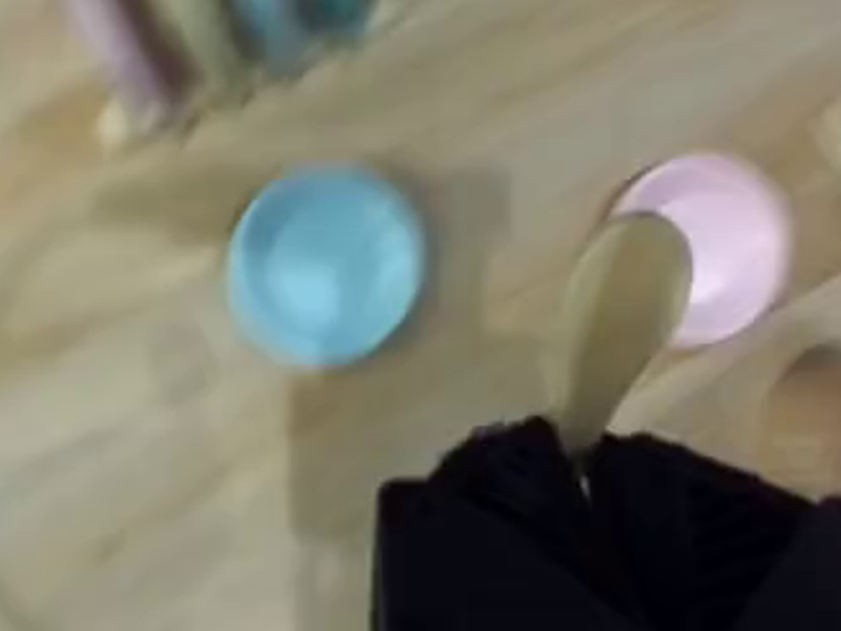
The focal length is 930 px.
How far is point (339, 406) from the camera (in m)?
0.400
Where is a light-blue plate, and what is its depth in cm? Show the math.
Position in the image: (326, 250)
Edges: (326, 165), (326, 365)
Size in pixels = 365 - 165 = 200 px
Real size ≈ 8.2 cm
Distance = focal length · real size / size in pixels = 930 · 8.2 / 200 = 38.1 cm
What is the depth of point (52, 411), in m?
0.388
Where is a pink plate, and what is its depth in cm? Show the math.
Position in the image: (703, 191)
Edges: (677, 159), (752, 323)
Size in pixels = √((752 - 677)² + (323 - 159)²) = 180 px
Real size ≈ 7.8 cm
Distance = focal length · real size / size in pixels = 930 · 7.8 / 180 = 40.3 cm
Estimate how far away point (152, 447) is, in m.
0.393
